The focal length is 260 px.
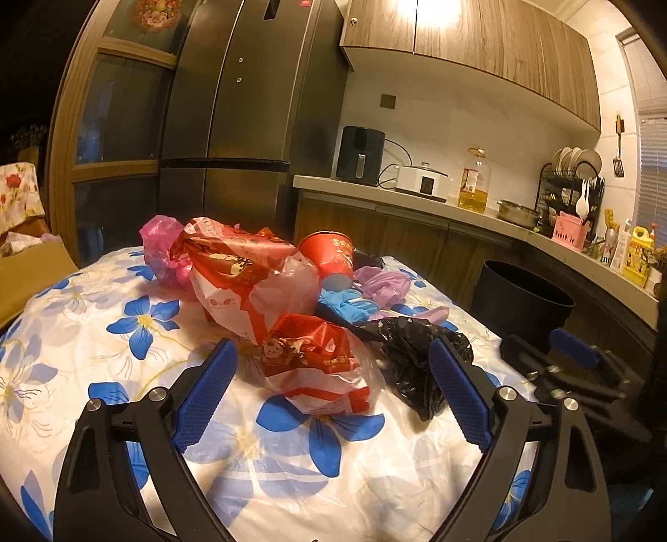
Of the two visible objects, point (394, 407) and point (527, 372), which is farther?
point (527, 372)

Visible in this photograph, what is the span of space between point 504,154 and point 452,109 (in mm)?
408

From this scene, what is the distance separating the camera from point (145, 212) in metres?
1.058

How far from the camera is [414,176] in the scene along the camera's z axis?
1079mm

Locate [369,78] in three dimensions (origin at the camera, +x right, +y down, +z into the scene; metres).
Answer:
(0.231, -1.175, 1.217)

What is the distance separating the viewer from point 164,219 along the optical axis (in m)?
0.260

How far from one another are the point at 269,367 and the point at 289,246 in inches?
4.30

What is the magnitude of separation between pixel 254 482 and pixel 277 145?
0.938 metres

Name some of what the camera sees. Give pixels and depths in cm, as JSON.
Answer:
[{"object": "larger red bag", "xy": [242, 275], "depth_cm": 17.7}, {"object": "crumpled black bag", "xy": [412, 354], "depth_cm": 20.5}, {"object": "blue glove", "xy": [346, 303], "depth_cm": 29.8}, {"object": "small red-and-white plastic bag", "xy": [320, 367], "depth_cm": 15.3}, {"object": "oil bottle", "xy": [473, 182], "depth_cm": 108.9}, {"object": "red paper cup", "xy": [329, 254], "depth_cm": 35.5}]

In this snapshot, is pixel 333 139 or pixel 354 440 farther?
pixel 333 139

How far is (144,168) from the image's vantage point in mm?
936

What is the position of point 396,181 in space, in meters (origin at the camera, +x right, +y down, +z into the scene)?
(0.318, -0.450, 1.179)

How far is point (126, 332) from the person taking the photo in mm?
195

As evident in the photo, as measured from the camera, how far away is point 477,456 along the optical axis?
15.2 centimetres

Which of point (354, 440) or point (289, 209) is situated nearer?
point (354, 440)

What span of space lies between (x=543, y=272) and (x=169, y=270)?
3.336 ft

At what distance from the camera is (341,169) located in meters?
1.218

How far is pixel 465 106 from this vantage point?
113.7 centimetres
